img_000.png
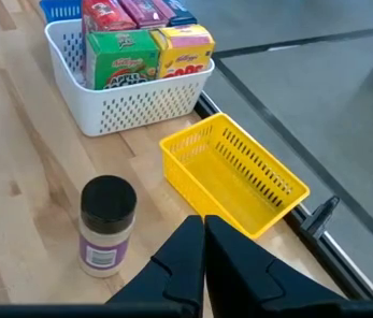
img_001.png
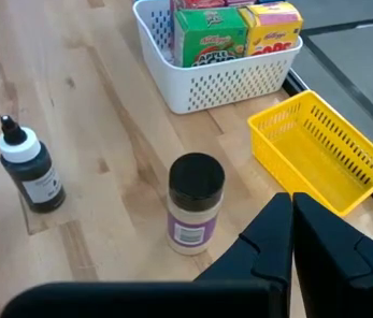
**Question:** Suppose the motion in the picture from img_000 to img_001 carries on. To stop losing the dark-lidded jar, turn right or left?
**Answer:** Right

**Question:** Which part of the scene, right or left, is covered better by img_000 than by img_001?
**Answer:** Right

